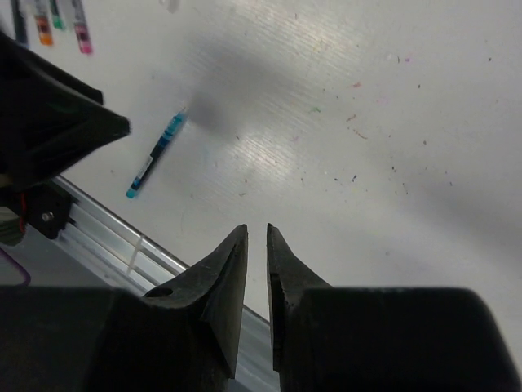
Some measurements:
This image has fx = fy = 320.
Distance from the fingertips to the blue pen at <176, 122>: twenty-two centimetres.
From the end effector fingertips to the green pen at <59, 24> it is thirty-six centimetres.
